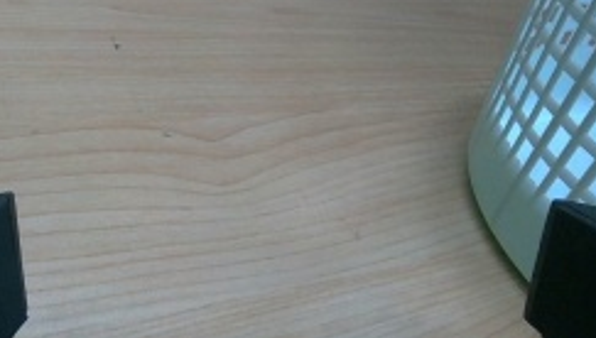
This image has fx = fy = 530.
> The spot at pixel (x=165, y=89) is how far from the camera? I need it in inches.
The camera is 8.8 inches from the spot at pixel (x=165, y=89).
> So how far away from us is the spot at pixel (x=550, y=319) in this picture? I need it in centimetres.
Somewhere near 9.4 centimetres.
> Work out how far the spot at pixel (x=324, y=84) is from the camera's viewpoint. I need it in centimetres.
Roughly 26.0 centimetres.
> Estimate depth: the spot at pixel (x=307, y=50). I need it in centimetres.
It's roughly 28.0 centimetres from the lens.
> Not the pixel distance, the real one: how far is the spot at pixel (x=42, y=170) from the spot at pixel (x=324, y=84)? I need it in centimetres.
That's roughly 13.8 centimetres.
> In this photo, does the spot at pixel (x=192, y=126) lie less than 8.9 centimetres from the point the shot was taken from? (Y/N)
N.
